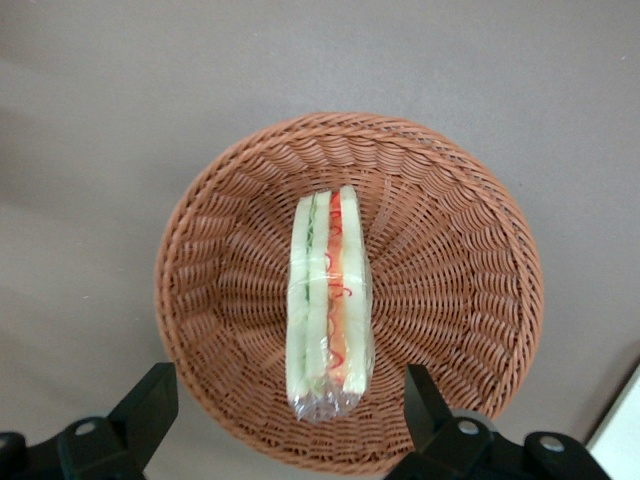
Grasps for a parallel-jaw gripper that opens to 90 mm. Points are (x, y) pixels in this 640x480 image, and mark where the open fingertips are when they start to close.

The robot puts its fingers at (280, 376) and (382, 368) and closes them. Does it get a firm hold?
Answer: Yes

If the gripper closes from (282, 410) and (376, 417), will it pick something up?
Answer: No

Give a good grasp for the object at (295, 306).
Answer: [[267, 346], [391, 328]]

